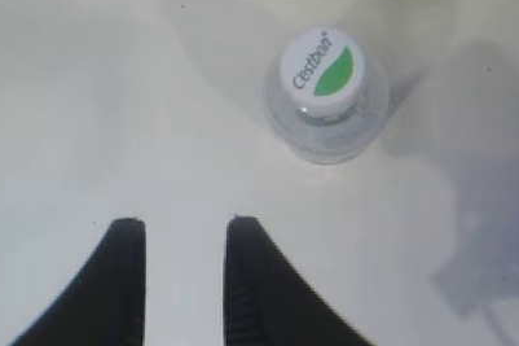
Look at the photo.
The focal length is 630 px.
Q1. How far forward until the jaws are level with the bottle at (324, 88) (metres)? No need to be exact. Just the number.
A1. 0.12

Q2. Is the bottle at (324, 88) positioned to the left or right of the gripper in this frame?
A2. right

